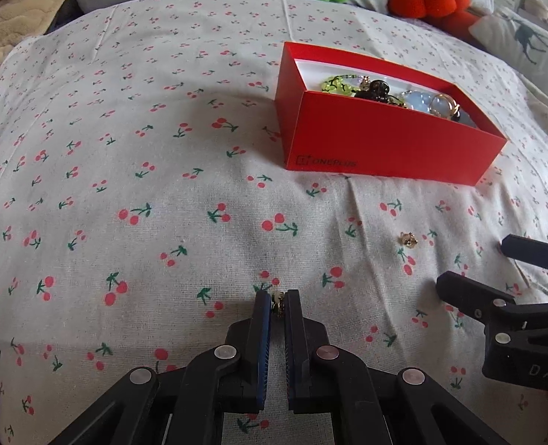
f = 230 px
> Estimate the distance from the camera to the point at <348, 286>. Measure in cm.
Roughly 13.1 cm from the viewpoint.
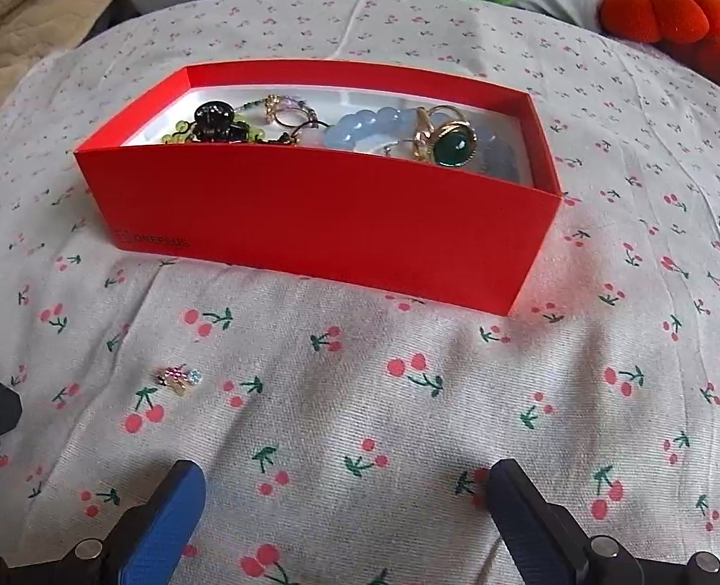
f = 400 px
> Estimate the distance from the camera to the point at <187, 544>. Measure in cm.
Roughly 8.9 cm from the viewpoint.
